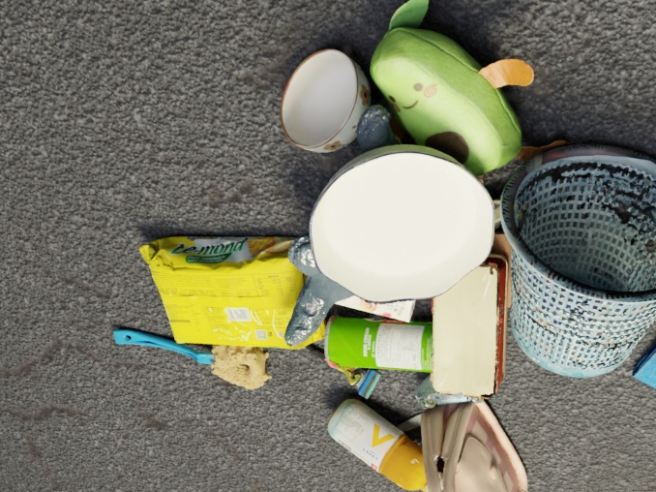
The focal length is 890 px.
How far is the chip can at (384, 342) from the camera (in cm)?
118.3
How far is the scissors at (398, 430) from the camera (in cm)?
132.4
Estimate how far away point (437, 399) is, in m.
1.199
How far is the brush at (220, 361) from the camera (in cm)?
131.6
